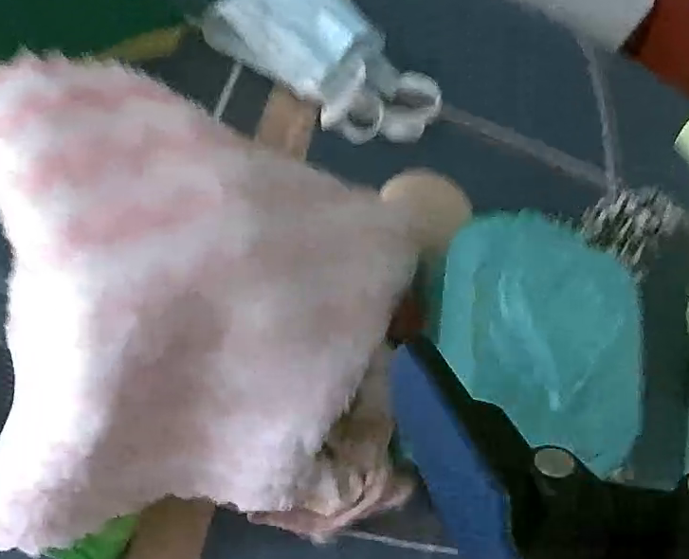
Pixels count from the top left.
How far from point (158, 161) is point (266, 477), in inches?
3.5
How far from point (29, 22) is point (396, 85), in inches?
7.1
How far from point (291, 145) is point (679, 317), in inches?
10.0
Depth estimate for point (291, 145), please. [inches]
10.4
Point (29, 22) or point (679, 317): which one is nearer the camera?
point (29, 22)
distance from camera to point (158, 161), in inches?
5.0
Which is farther out, point (396, 85) or point (266, 477)?
point (396, 85)
